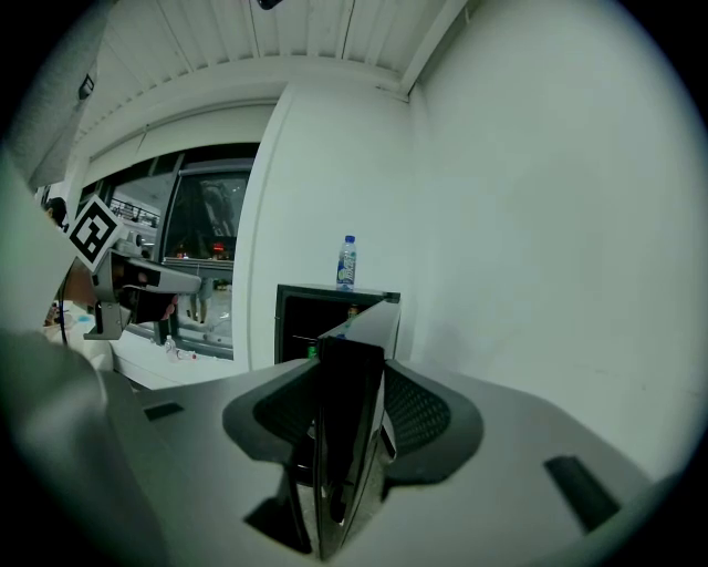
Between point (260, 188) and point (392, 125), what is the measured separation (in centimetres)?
101.6

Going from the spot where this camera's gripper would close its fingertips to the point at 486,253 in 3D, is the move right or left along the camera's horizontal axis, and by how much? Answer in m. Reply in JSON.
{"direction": "right", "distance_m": 0.499}

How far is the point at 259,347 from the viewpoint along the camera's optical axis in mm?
826

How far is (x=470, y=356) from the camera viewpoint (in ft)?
1.79

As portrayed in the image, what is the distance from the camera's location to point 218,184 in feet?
3.31

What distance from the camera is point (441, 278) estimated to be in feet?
2.56

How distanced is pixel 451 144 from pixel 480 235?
553 millimetres

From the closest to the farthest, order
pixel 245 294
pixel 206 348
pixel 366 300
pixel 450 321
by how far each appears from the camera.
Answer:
1. pixel 366 300
2. pixel 450 321
3. pixel 245 294
4. pixel 206 348

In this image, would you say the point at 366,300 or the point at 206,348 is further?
the point at 206,348

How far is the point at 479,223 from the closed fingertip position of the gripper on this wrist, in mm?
729

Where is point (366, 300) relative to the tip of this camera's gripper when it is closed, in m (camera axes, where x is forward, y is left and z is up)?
(0.391, -0.043, -0.009)

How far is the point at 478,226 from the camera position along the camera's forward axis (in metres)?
0.56

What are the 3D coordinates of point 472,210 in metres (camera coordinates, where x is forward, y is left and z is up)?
(0.583, -0.494, 0.288)

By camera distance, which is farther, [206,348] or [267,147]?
[206,348]

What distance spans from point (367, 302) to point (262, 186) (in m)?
0.88

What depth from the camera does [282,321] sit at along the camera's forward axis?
502mm

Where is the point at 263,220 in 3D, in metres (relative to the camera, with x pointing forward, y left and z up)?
(0.822, 0.497, 0.323)

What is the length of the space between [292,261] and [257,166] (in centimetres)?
62.6

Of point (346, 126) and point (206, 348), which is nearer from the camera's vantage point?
point (346, 126)

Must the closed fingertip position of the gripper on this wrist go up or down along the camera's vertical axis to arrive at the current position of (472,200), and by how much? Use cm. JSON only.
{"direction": "up", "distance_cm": 38.6}

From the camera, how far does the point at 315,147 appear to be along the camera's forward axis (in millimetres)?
860

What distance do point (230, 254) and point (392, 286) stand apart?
114.9cm

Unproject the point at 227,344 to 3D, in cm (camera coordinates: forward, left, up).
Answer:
(112.4, 104.3, -53.4)

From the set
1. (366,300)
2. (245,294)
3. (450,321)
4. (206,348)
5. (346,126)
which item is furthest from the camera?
(206,348)

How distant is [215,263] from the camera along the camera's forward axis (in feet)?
3.09

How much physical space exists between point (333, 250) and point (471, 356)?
806 mm

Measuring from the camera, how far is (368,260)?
3.000 ft
